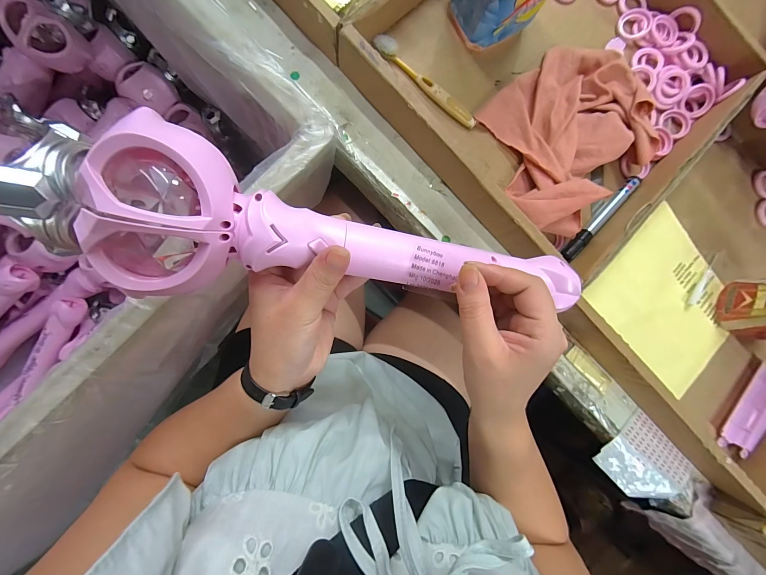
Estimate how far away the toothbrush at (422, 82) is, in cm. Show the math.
Opposite edges: (376, 36), (470, 129)
Real size across the view ≈ 14.7 cm
Apparent size = √((470 − 376)² + (129 − 36)²) = 132 px
Focal length ≈ 330 px
Depth = focal length × real size / apparent size = 330 × 14.7 / 132 = 36.8 cm
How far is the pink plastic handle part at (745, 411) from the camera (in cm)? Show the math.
Opposite edges: (765, 366), (718, 443)
Real size across the view ≈ 11.5 cm
Apparent size = √((765 − 718)² + (443 − 366)²) = 90 px
Depth = focal length × real size / apparent size = 330 × 11.5 / 90 = 42.2 cm
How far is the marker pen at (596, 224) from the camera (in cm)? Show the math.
Opposite edges: (639, 177), (563, 258)
Real size across the view ≈ 13.1 cm
Apparent size = √((639 − 563)² + (258 − 177)²) = 111 px
Depth = focal length × real size / apparent size = 330 × 13.1 / 111 = 38.9 cm
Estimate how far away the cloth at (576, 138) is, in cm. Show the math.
Opposite edges: (506, 194), (634, 74)
Real size across the view ≈ 19.7 cm
Apparent size = √((634 − 506)² + (194 − 74)²) = 175 px
Depth = focal length × real size / apparent size = 330 × 19.7 / 175 = 37.1 cm
